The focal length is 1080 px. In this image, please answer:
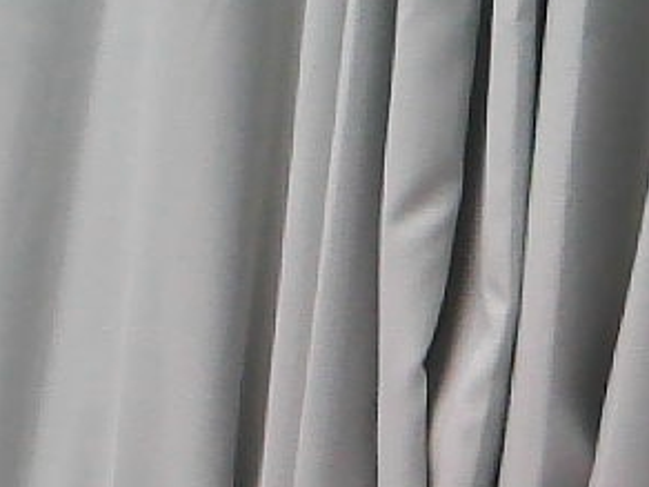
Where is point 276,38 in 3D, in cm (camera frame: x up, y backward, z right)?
(13.9, -76.0, -3.1)

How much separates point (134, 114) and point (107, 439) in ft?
0.763

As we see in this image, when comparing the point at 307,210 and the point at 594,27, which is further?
the point at 307,210

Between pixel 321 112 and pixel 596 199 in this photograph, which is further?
pixel 321 112

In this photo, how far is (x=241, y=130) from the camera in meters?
0.751

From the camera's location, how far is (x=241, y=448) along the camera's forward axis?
762 mm

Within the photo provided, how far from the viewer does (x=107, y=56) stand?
0.847 metres

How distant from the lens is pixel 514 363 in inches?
24.52

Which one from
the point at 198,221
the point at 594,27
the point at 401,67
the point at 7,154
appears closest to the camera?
the point at 594,27

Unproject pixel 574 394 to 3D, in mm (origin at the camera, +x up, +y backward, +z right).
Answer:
(-87, -612, 143)

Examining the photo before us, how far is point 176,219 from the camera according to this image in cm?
75.2

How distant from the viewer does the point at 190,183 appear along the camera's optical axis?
75.0cm

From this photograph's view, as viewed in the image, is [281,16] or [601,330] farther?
[281,16]

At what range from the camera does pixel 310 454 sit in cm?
68.1

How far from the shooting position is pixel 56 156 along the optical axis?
859mm

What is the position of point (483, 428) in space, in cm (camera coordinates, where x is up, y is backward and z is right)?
(-10.7, -62.1, 9.1)

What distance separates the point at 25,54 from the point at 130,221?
0.159 metres

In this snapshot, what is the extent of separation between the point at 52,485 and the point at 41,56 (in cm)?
31.6

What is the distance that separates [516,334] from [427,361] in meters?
0.058

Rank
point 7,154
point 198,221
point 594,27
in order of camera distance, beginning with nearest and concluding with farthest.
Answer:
1. point 594,27
2. point 198,221
3. point 7,154

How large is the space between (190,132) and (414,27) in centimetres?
18.0

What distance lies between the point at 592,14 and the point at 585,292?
157 mm

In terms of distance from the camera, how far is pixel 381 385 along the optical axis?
66.0cm
